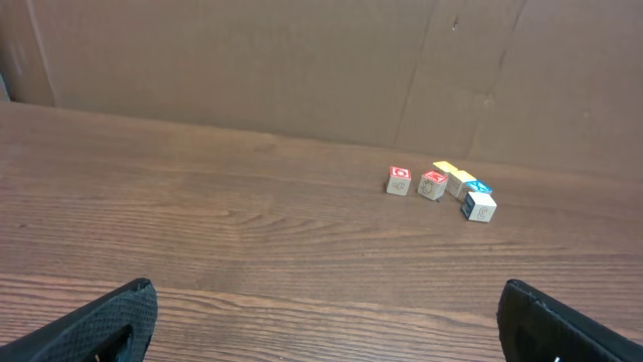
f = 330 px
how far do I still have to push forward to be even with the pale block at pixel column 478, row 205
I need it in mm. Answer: 307 mm
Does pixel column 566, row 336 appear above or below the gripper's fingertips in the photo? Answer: below
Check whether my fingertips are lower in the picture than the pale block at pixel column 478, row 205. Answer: yes
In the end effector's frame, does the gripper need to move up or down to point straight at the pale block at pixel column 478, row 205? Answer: down
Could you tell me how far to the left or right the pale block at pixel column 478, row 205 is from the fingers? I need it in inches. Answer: right by 8.2 in
